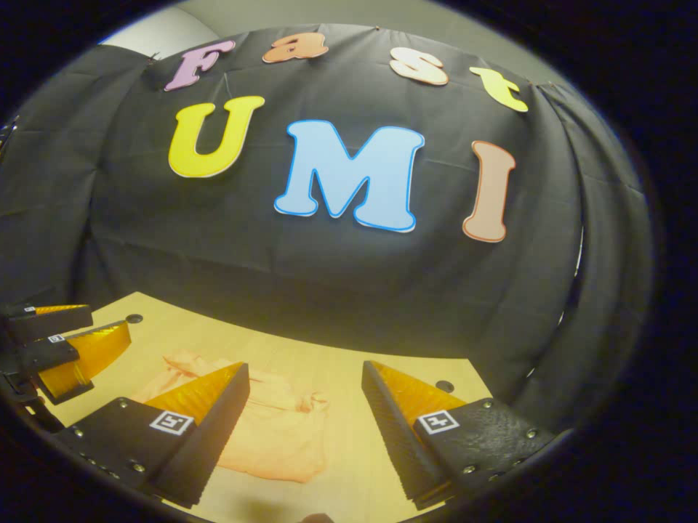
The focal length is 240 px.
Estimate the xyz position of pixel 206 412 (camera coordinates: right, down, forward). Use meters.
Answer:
(-0.057, 0.074, 0.065)

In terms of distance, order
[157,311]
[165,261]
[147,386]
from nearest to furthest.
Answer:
[147,386] → [157,311] → [165,261]

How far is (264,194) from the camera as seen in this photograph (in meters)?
0.532

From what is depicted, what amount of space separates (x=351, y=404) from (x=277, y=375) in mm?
166

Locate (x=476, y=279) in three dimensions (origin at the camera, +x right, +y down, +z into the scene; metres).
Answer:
(0.354, 0.051, 0.570)

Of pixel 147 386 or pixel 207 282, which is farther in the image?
pixel 207 282

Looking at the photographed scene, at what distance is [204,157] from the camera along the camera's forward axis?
1.606ft

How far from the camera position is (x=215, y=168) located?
49.6 cm

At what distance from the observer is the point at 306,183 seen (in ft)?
1.738

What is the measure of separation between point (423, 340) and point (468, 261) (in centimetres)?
27.0

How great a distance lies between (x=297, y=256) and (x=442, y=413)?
523mm

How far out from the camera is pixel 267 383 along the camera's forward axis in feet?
1.203

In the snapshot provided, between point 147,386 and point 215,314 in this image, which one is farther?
point 215,314

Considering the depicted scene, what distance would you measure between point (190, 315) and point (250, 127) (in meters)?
0.623

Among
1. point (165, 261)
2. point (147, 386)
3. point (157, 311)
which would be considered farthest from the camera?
point (165, 261)

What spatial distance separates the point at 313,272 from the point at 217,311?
0.314 meters

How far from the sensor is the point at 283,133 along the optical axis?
19.80 inches

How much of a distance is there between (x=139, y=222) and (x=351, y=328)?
768 mm

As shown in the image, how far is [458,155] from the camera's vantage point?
505mm

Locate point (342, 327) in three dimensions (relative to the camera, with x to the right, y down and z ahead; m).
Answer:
(-0.012, 0.197, 0.588)

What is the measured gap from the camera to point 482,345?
0.587 metres

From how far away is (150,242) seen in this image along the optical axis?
533 mm
